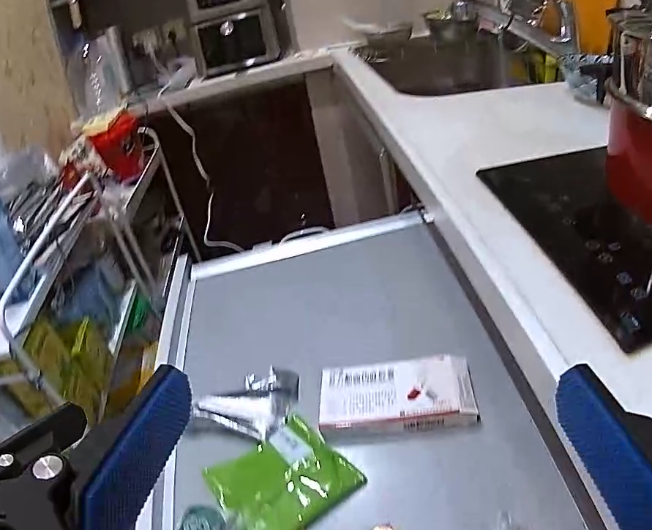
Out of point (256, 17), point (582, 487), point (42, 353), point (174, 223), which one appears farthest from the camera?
point (174, 223)

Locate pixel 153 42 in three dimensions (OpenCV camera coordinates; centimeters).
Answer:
(-64.9, -79.1, 141.3)

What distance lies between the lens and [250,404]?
0.435 m

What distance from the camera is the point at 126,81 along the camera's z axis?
1.376 meters

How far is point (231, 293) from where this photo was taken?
24.12 inches

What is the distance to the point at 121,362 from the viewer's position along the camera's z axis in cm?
98.8

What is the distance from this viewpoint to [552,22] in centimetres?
83.6

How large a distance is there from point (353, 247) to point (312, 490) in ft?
1.190

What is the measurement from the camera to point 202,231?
1.629 meters

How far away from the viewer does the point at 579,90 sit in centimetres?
61.5

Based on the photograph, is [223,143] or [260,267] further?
[223,143]

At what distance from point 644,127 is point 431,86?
3.281ft

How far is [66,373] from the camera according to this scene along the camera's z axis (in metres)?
0.689

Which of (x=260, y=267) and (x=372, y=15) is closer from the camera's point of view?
(x=260, y=267)

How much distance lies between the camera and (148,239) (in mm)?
1294

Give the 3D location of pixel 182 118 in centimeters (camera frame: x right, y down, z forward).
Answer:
(-48.6, -47.7, 139.5)

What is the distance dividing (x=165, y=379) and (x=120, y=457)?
0.026 m

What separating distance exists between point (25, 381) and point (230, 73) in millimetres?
1056

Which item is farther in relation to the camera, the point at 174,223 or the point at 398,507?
the point at 174,223

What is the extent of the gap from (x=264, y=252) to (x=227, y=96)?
0.890 metres

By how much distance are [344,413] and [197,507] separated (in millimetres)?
160

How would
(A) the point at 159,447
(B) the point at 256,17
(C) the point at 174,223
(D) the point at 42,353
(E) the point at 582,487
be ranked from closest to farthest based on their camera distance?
1. (A) the point at 159,447
2. (E) the point at 582,487
3. (D) the point at 42,353
4. (B) the point at 256,17
5. (C) the point at 174,223

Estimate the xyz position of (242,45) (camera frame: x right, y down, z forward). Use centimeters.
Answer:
(-26.7, -66.0, 123.9)
